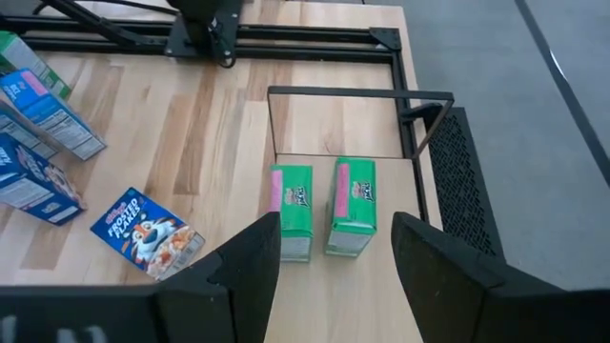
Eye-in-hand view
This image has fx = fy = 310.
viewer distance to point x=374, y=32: 61 cm.
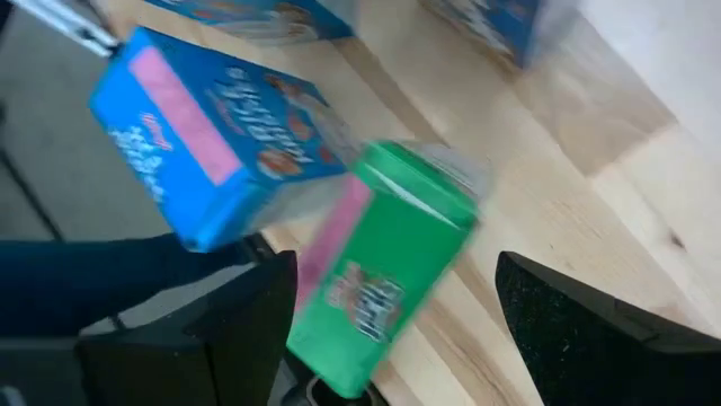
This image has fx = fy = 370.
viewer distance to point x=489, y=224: 21 cm.
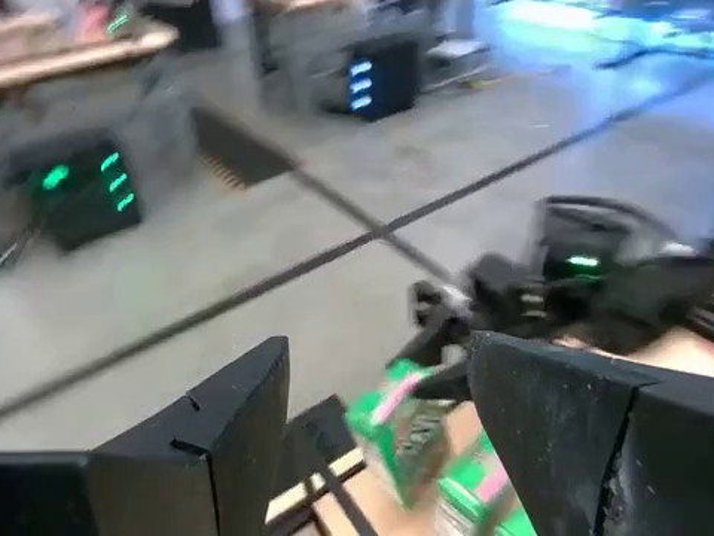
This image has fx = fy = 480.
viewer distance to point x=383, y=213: 257 cm.
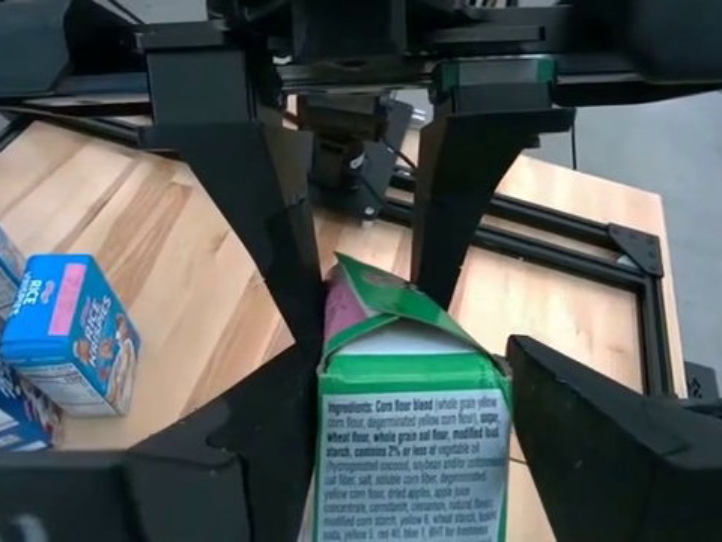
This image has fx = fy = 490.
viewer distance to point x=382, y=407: 9 cm.
